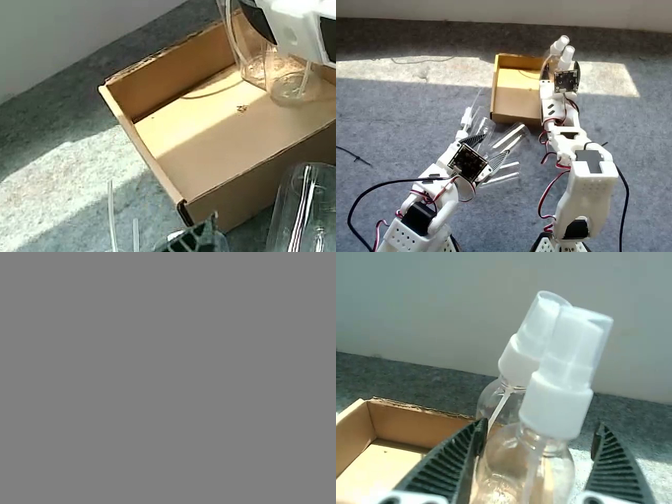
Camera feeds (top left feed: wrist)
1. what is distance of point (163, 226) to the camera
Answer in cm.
27.6cm
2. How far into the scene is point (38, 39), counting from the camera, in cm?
45.2cm
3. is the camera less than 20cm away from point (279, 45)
no
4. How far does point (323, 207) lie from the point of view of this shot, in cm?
23.8cm
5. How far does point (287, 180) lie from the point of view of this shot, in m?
0.247m
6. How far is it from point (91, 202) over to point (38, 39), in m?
0.202m
